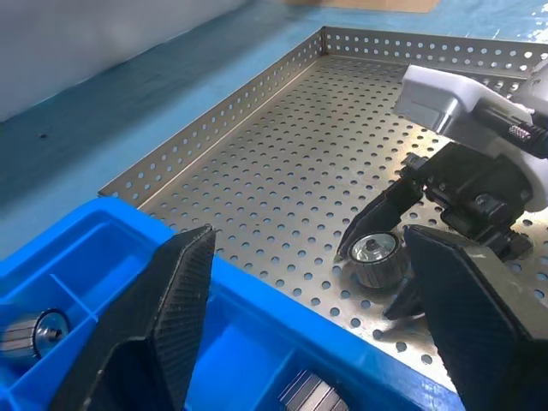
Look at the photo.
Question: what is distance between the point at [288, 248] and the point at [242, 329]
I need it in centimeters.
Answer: Estimated: 8 cm.

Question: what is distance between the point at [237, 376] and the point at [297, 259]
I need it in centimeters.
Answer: Estimated: 10 cm.

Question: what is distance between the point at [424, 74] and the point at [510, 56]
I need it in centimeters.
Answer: Estimated: 31 cm.

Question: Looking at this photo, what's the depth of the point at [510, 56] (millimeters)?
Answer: Its depth is about 381 mm.

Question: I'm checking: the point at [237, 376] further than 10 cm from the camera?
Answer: Yes.

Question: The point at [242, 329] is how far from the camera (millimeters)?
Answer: 203 mm from the camera.

